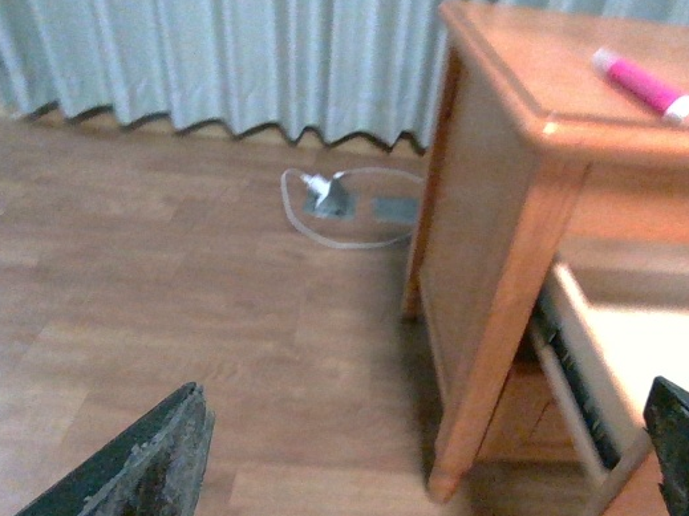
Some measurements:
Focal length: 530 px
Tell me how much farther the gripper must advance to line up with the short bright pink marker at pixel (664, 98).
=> 29.9 cm
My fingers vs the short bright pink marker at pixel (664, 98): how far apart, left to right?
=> right by 19.2 cm
